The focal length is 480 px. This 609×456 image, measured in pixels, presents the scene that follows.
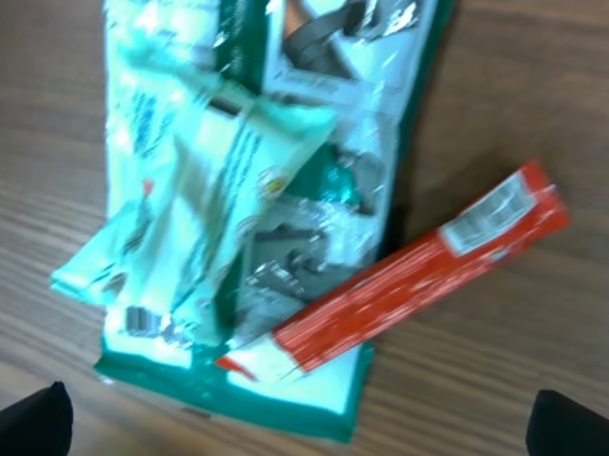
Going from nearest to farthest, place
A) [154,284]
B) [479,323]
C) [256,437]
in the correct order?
[154,284], [479,323], [256,437]

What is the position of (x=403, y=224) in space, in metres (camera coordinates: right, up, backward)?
(0.041, 0.001, -0.196)

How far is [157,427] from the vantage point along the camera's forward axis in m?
0.279

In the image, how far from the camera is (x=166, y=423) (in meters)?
0.275

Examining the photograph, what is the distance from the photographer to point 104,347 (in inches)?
9.81

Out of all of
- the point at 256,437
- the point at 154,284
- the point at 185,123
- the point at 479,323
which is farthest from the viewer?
the point at 256,437

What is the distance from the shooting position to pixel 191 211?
0.527ft

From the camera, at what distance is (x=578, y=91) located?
16.4 centimetres

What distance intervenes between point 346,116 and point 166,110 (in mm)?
63

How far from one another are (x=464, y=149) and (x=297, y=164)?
6.5 cm

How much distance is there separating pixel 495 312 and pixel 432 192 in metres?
0.058

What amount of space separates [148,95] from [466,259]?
12.7 cm

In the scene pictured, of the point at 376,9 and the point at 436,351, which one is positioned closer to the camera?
the point at 376,9

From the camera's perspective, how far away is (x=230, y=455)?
268 millimetres

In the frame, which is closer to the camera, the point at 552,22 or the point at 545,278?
the point at 552,22

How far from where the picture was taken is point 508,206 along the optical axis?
16.9 cm

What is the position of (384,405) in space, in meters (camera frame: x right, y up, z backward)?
(0.038, -0.086, -0.227)

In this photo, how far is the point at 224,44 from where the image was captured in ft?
0.596

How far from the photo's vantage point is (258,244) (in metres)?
0.207

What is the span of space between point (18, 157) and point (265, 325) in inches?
6.10

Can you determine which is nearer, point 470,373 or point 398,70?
point 398,70

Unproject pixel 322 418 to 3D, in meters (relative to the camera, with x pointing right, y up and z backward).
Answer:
(0.009, -0.095, -0.233)

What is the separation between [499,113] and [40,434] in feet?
0.551
